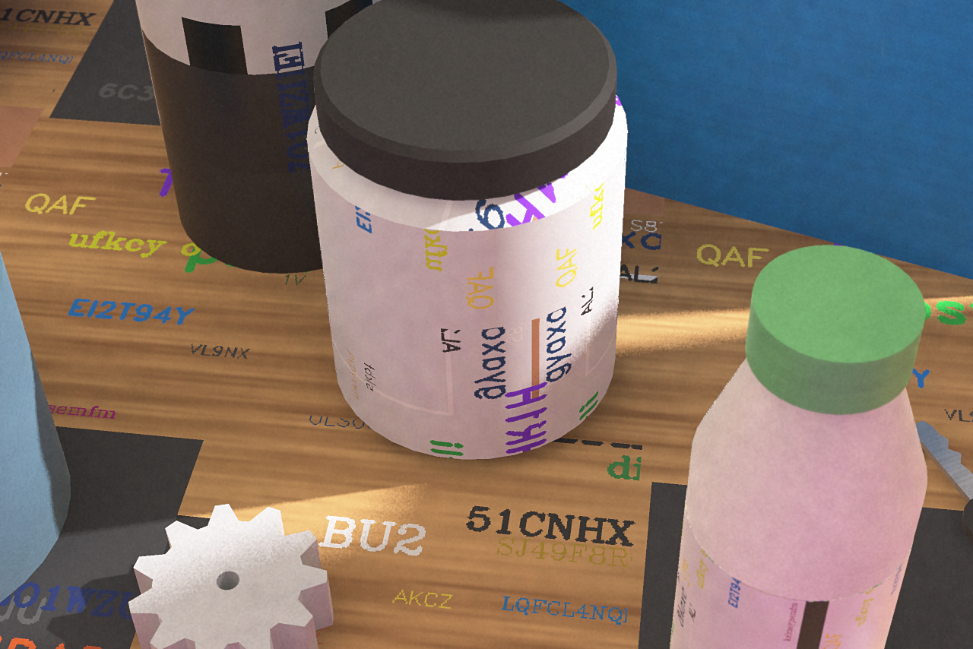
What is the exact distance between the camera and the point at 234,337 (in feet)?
1.558

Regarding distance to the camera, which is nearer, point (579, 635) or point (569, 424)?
point (579, 635)

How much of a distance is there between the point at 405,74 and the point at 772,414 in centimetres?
14.6

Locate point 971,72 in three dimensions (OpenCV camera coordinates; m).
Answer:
(0.135, -0.070, 0.440)

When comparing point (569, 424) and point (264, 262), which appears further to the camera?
point (264, 262)

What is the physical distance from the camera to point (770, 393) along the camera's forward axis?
283mm

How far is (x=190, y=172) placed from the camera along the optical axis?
0.479 metres

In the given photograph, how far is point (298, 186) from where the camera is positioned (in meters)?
0.471

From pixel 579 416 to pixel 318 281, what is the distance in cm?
10.3

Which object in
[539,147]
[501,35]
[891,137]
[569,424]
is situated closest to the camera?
[539,147]

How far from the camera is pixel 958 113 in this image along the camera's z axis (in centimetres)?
45.0

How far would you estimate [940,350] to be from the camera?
46.5 centimetres

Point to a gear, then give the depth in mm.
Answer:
(232, 587), 395 mm

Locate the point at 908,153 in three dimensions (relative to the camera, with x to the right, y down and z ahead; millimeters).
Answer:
(124, -51, 466)

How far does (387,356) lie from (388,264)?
0.111 ft

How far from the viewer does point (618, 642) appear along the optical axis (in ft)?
1.295

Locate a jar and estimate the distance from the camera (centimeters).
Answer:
[470, 220], 37.3 centimeters

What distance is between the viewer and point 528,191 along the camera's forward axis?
0.375 meters

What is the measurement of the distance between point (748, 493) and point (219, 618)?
0.149 meters
